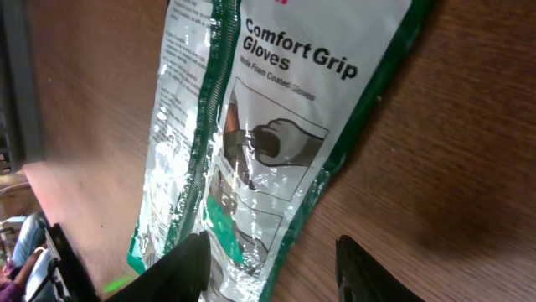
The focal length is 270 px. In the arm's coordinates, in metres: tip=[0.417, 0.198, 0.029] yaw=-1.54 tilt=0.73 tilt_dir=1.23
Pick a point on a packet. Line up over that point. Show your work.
Packet: at (278, 66)
Where the gripper would land: (319, 215)
Offset right in the picture: about -0.013 m
Offset up in the picture: about 0.064 m
Picture right, in the arm's axes = (cos(yaw), sin(yaw)) = (cos(-1.54), sin(-1.54)) = (0.031, -1.000)
Picture up, in the arm's axes = (-sin(yaw), cos(yaw)) = (1.000, 0.031)
Move = offset right * picture right + offset up * picture up = -0.013 * (0.031, -1.000) + 0.064 * (1.000, 0.031) = (0.064, 0.015) m
Goal = tip + move = (0.417, 0.198) + (0.064, 0.015) = (0.481, 0.213) m
Length of the move = sqrt(0.064^2 + 0.015^2) = 0.066 m
Lined up before the move (within 0.02 m)? 0.066 >= 0.02, so no
